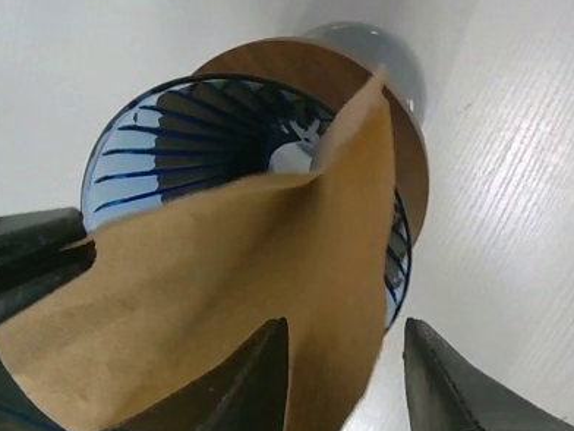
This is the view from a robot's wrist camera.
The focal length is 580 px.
quick q: pixel (113, 84) under 30 inches from the cam? Reply YES or NO. YES
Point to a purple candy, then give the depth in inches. This photo doesn't show any purple candy.
Give the depth of the cone at (169, 142) relative to the camera. Use a full sentence. From the lens, the cone at (169, 142) is about 6.9 inches away.
